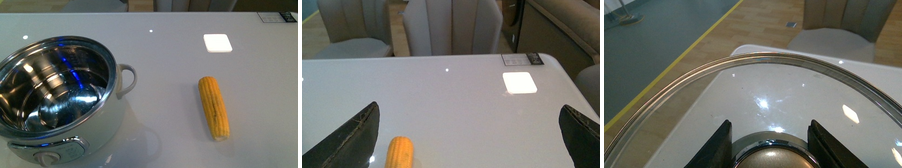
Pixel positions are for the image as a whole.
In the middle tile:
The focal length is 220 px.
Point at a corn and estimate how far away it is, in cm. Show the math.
Position in the image: (397, 163)
Edge pixels: (385, 163), (412, 167)
Size in the image = sqrt((412 - 385)**2 + (167 - 163)**2) = 27 px
True size ~ 4.9 cm
Distance from the camera = focal length * true size / size in the image = 220 * 4.9 / 27 = 39.9 cm
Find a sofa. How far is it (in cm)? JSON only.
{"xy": [572, 32], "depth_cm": 117.1}
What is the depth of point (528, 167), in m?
0.451
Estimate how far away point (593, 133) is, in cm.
7.9
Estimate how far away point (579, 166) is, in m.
0.089
